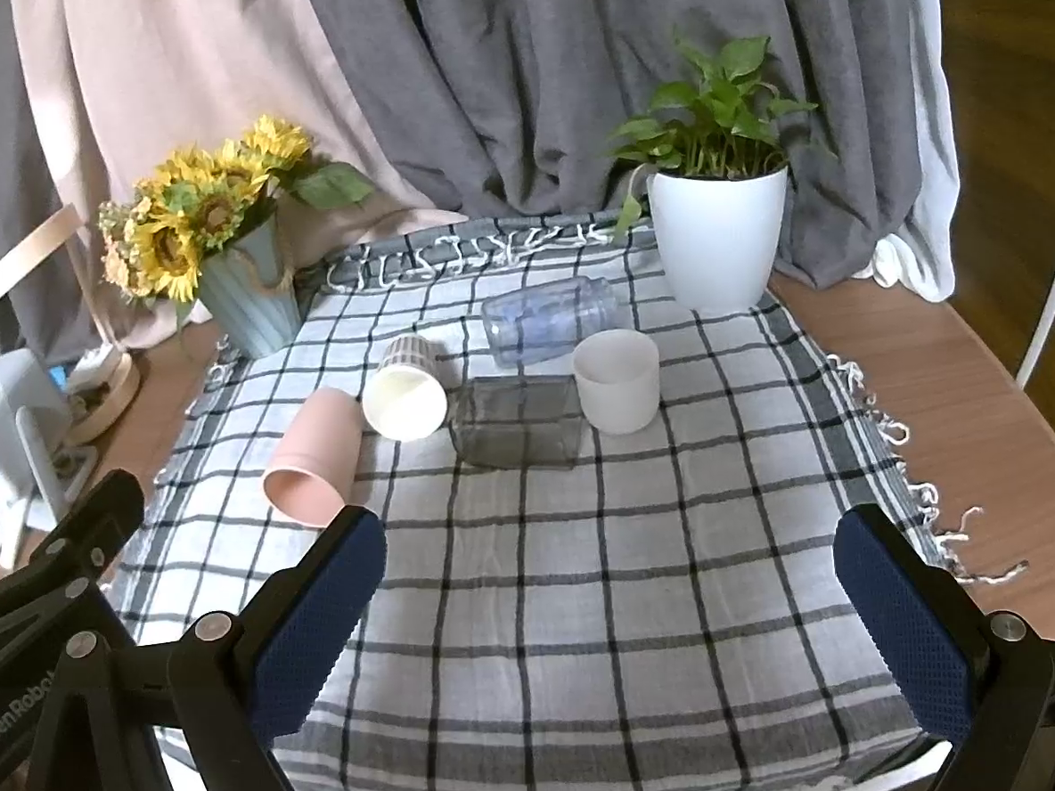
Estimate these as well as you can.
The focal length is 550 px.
**If the pink cup at x=309, y=455 and the white potted plant were both pushed rightward across the camera's view, which of the white potted plant or the pink cup at x=309, y=455 would be in the lead?
A: the pink cup B: the white potted plant**
B

**If the white potted plant is dragged toward the striped paper cup at x=407, y=388, which side of the white potted plant trails, left or right?
A: right B: left**
A

**Would you need to add to the pink cup at x=309, y=455's x-coordinate to reach the centre's x?
A: yes B: no**
A

